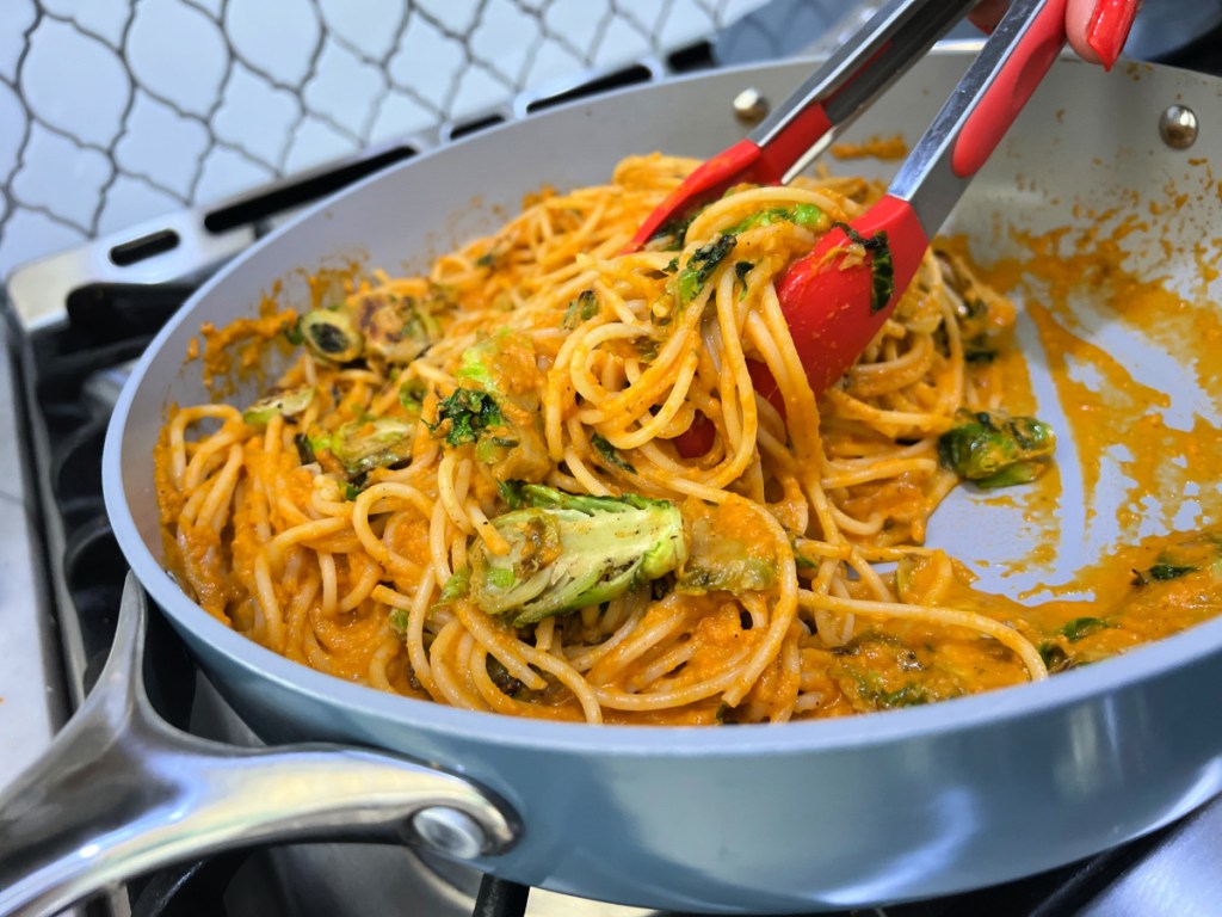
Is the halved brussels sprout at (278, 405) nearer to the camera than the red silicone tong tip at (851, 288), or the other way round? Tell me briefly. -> It looks like the red silicone tong tip is nearer.
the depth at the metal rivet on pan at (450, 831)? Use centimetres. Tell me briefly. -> I'd say 21.5 centimeters.
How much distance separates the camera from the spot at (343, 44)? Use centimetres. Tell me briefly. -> Somewhere near 42.8 centimeters.
